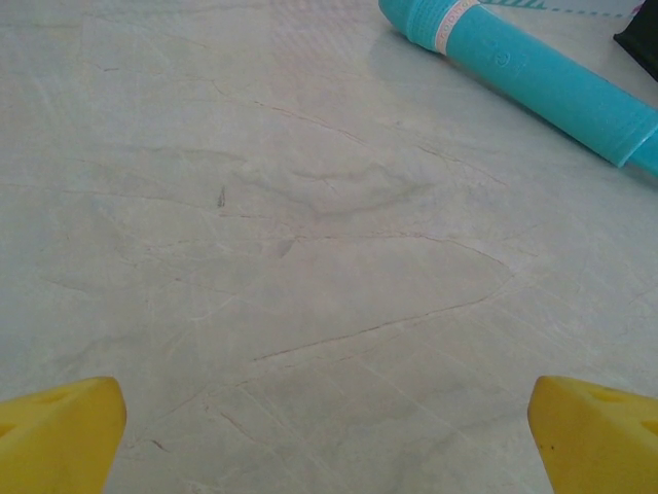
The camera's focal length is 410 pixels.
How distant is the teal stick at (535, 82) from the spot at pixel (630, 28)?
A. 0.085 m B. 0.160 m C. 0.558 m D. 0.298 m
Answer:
B
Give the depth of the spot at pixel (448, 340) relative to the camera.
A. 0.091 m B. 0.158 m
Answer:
B
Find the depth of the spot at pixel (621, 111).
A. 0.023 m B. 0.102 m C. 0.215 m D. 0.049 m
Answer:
C
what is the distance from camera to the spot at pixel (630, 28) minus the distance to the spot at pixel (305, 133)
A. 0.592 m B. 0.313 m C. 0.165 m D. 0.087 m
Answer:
D
